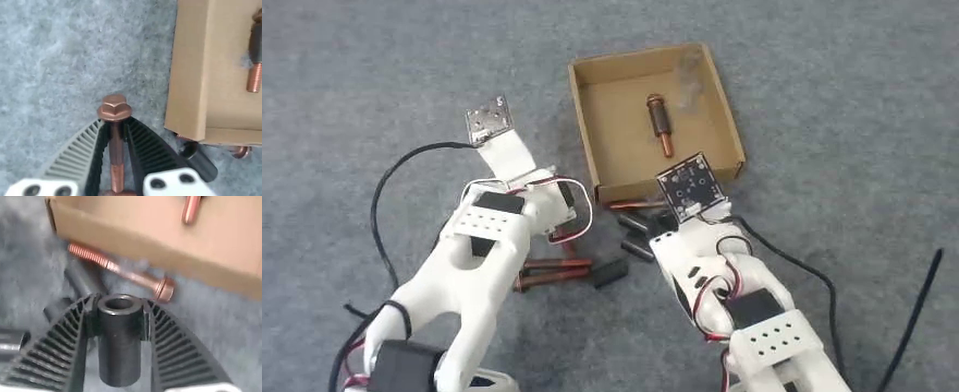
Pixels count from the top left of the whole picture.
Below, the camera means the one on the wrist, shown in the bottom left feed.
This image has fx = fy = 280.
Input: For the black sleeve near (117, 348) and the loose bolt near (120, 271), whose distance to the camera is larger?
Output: It would be the loose bolt.
